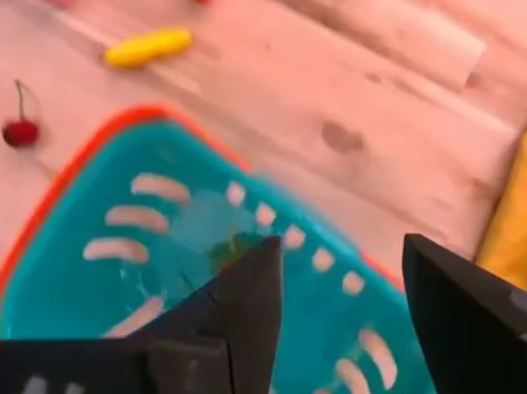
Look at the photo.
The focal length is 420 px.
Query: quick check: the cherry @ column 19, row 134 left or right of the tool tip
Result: left
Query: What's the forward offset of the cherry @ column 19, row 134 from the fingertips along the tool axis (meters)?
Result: 0.205
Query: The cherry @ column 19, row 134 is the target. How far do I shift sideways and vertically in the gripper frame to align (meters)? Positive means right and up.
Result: (-0.227, -0.020)
